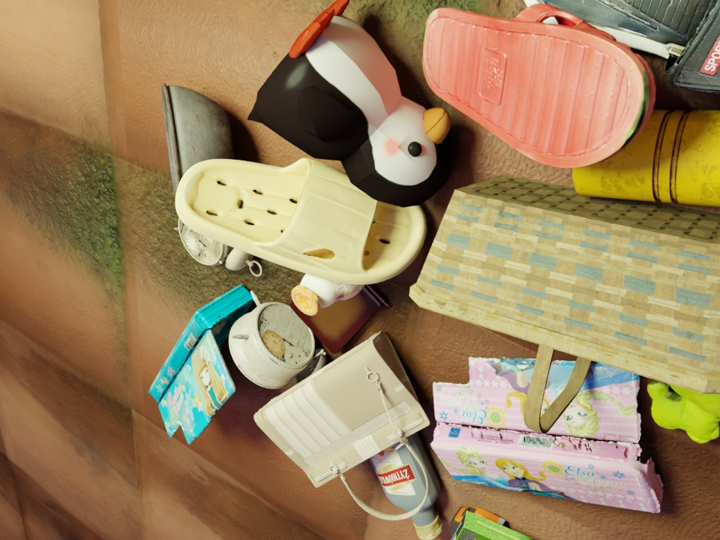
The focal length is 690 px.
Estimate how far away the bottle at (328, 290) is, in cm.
73.8
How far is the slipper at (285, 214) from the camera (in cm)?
68.4
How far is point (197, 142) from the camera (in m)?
0.756
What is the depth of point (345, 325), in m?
0.816
